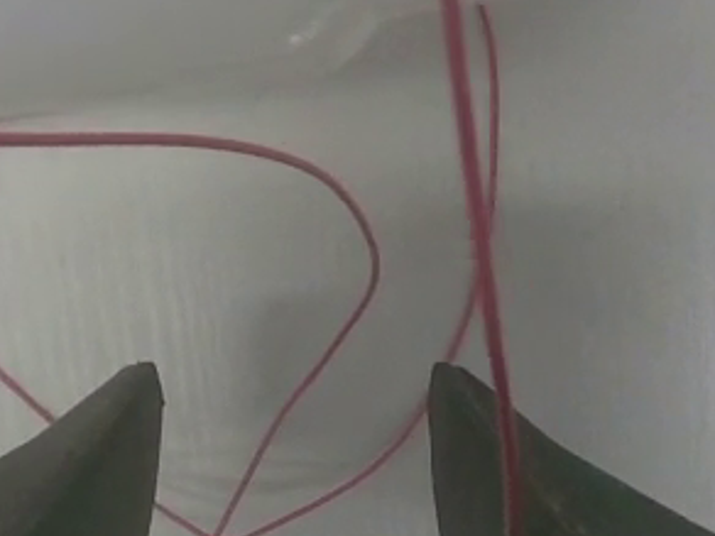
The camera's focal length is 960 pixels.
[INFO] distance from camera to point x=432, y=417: 0.16 metres
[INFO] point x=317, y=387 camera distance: 0.18 metres
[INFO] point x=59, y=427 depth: 0.11 metres
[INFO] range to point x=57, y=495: 0.09 metres
